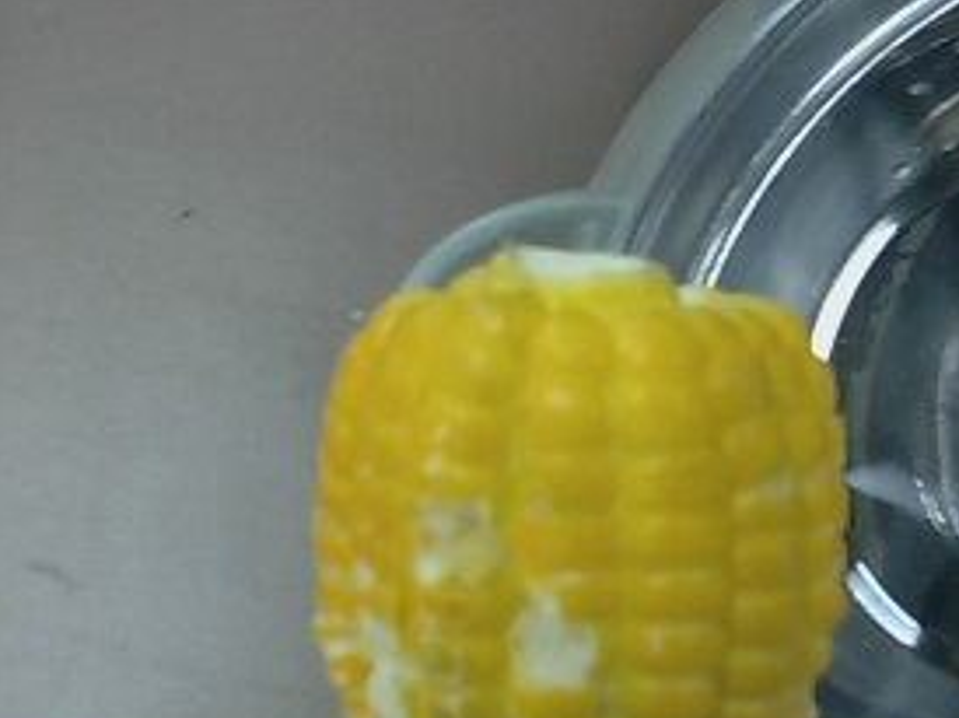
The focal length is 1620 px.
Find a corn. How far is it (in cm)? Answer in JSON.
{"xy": [575, 474], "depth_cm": 13.7}
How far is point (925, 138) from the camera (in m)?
0.34
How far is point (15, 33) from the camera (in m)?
0.41
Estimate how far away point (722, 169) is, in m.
0.28
